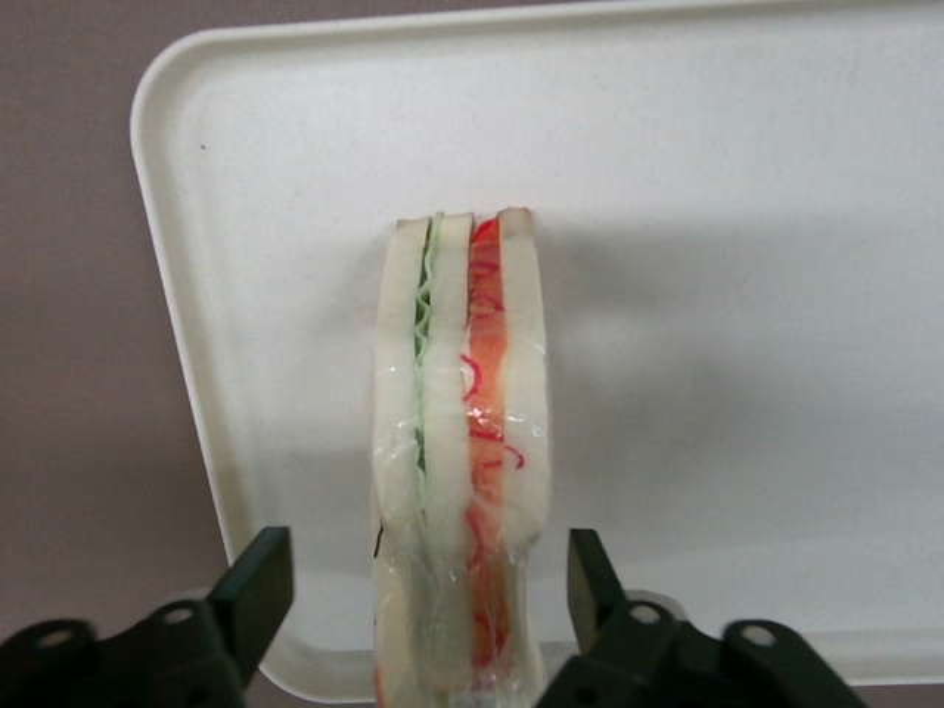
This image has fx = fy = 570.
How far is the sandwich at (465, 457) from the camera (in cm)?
14.4
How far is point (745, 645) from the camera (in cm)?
9.8
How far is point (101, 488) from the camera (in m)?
0.237
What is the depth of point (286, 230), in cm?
20.0
